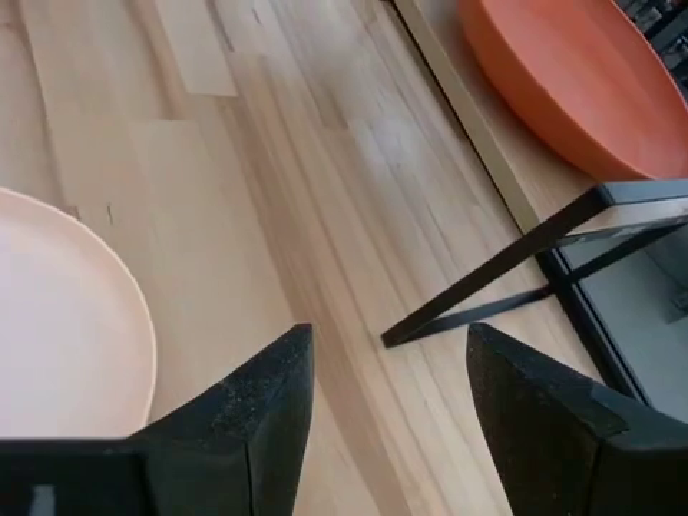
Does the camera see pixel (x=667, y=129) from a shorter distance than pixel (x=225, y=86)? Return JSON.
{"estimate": true}
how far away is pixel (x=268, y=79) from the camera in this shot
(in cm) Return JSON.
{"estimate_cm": 40.1}
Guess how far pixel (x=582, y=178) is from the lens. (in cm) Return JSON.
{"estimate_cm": 25.5}
